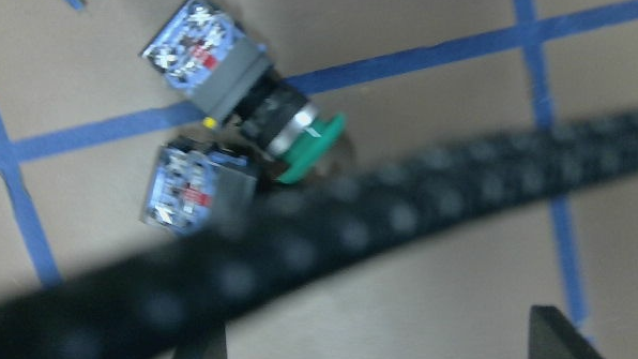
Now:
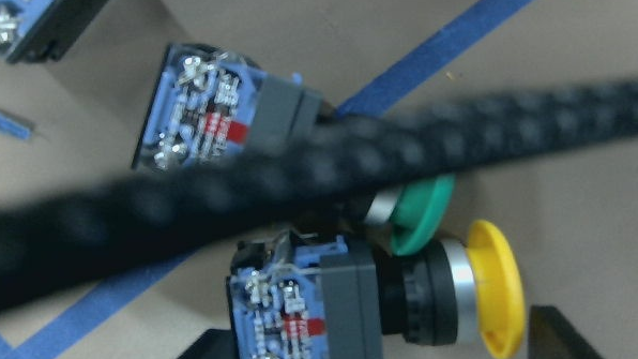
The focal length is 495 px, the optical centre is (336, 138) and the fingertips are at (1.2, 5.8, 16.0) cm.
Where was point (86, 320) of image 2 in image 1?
[63, 143]
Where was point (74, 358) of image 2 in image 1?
[46, 164]
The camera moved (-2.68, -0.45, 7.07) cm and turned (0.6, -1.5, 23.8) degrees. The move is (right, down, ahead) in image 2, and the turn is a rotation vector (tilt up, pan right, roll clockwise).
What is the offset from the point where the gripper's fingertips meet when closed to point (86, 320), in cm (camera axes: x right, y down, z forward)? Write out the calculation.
Same point in image 1: (63, 143)
Lens distortion: small
Without the rotation = (63, 143) rotated by (-0.6, 1.5, -23.8) degrees = (105, 254)
Shift in y = 254 - 320 = -66 px
Pixels from centre = 254 - 138 = 116 px
Depth = (focal length · move down - pixels from centre · move ahead) / shift = (495 · (-0.45) - 116 · 7.07) / (-66) = (-222.75 - 820.12) / (-66) = -1042.87 / (-66) = 15.8 cm
Right of the camera = (x - centre x) · depth / focal length = (86 - 336) · 15.8 / 495 = -8.0 cm
Down from the camera = (y - centre y) · depth / focal length = (320 - 138) · 15.8 / 495 = 5.8 cm
From the fingertips = (right, down, depth) - fingertips = (-8.0, 5.8, 15.8) - (1.2, 5.8, 16.0) = (-9.2, 0.0, -0.2) cm
If I closed now, would that point be between the fingertips? no
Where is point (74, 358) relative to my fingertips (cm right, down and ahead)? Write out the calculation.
Same point in image 1: (46, 164)
Lens distortion: small
Without the rotation = (46, 164) rotated by (-0.6, 1.5, -23.8) degrees = (98, 279)
Shift in y = 279 - 358 = -79 px
Pixels from centre = 279 - 138 = 141 px
Depth = (focal length · move down - pixels from centre · move ahead) / shift = (495 · (-0.45) - 141 · 7.07) / (-79) = (-222.75 - 996.87) / (-79) = -1219.62 / (-79) = 15.4 cm
Right of the camera = (x - centre x) · depth / focal length = (74 - 336) · 15.4 / 495 = -8.2 cm
Down from the camera = (y - centre y) · depth / focal length = (358 - 138) · 15.4 / 495 = 6.8 cm
From the fingertips = (right, down, depth) - fingertips = (-8.2, 6.8, 15.4) - (1.2, 5.8, 16.0) = (-9.4, 1.0, -0.6) cm
If I closed now, would that point be between the fingertips? no
